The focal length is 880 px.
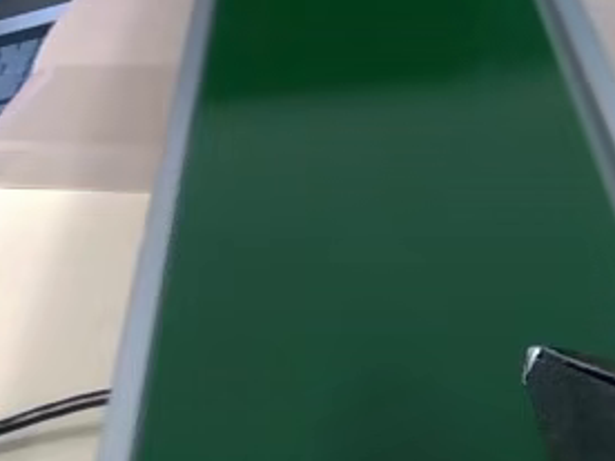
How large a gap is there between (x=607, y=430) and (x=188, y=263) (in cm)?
8.4

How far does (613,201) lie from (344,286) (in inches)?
1.80

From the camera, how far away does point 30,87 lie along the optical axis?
370 mm

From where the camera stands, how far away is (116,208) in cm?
29.8

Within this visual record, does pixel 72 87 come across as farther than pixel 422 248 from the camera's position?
Yes

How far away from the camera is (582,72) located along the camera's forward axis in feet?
0.609

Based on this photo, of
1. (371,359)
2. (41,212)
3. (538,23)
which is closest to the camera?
(371,359)

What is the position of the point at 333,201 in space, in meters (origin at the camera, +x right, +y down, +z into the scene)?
(0.004, -0.005, 0.166)

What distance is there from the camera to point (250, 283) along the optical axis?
0.496 ft

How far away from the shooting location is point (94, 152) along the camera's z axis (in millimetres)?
327

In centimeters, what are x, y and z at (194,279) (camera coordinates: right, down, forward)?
(-2.0, 0.9, 15.4)

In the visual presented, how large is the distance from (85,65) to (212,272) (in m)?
0.248

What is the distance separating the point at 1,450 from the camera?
8.46 inches

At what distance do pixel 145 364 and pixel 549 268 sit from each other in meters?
0.065

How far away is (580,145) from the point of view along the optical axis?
168 mm

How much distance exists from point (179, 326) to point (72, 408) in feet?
0.287

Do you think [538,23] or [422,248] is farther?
[538,23]

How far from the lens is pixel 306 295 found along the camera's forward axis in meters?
0.147

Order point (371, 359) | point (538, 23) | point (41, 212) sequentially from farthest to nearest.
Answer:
1. point (41, 212)
2. point (538, 23)
3. point (371, 359)

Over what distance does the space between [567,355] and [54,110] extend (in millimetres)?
291

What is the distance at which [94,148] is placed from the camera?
0.330 m

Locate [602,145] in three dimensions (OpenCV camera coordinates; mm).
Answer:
(51, -14, 166)

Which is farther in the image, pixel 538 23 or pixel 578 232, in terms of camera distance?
pixel 538 23
